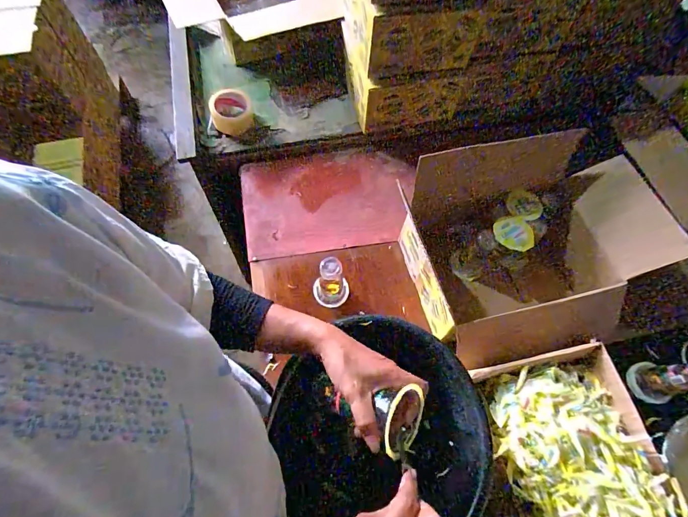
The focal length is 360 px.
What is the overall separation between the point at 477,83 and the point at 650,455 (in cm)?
77.9

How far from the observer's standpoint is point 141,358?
0.718ft

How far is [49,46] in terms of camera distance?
115.5cm

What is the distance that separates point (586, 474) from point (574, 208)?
469 millimetres

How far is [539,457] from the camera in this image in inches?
19.97

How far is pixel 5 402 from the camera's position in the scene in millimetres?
157

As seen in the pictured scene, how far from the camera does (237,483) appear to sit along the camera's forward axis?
24.8 cm

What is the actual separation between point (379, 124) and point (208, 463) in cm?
81.9

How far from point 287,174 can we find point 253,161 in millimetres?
87

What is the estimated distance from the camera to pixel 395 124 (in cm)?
89.0

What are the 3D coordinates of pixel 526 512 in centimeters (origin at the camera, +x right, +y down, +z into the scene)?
(24.8, 34.3, 49.9)

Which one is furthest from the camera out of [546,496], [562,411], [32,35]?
[32,35]

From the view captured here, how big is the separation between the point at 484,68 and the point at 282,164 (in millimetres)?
527

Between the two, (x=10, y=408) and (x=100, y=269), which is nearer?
(x=10, y=408)

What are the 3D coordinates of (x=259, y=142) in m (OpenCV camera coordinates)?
(-0.207, -0.287, 0.881)

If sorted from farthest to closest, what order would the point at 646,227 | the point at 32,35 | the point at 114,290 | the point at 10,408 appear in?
the point at 32,35 → the point at 646,227 → the point at 114,290 → the point at 10,408

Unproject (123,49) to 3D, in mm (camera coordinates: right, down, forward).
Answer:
(-1251, -1191, 2020)

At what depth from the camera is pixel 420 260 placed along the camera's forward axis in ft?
2.362

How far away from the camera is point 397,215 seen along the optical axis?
0.844 meters

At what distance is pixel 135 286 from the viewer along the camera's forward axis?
0.229 meters

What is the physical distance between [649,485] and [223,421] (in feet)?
1.929

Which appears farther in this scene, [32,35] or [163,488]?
[32,35]

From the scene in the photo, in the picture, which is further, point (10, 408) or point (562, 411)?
point (562, 411)
